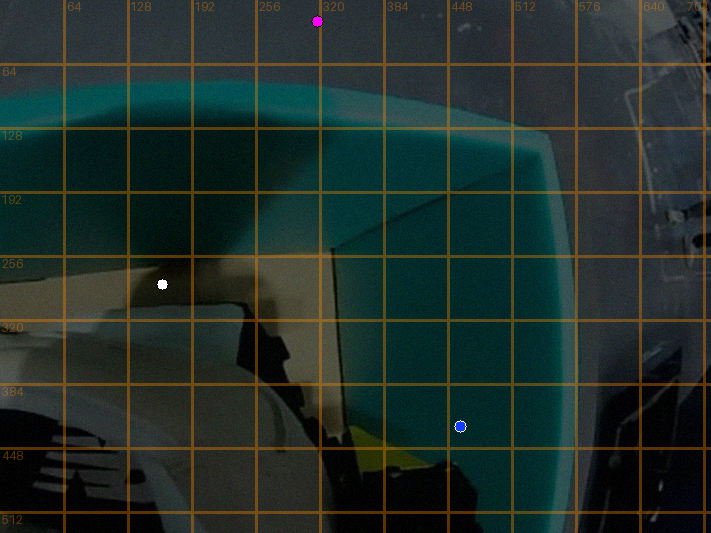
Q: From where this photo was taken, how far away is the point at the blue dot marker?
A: 12 centimetres
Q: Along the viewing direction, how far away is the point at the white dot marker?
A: 16 centimetres
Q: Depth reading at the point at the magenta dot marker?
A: 23 centimetres
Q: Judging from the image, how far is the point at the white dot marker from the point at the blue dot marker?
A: 14 centimetres
